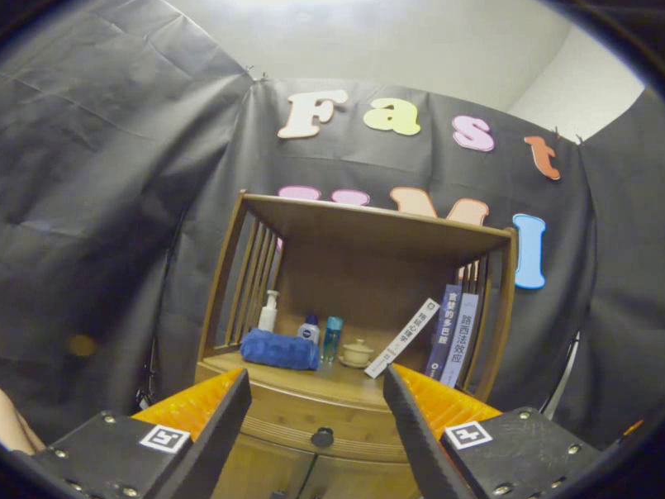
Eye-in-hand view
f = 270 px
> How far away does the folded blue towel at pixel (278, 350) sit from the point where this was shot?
around 0.512 meters
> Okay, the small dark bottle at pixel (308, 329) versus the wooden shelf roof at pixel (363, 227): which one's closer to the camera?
the wooden shelf roof
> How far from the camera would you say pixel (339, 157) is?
around 0.937 meters
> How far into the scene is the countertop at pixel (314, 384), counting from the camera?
around 0.451 meters
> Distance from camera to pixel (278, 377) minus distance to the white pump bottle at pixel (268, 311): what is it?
around -0.243 meters
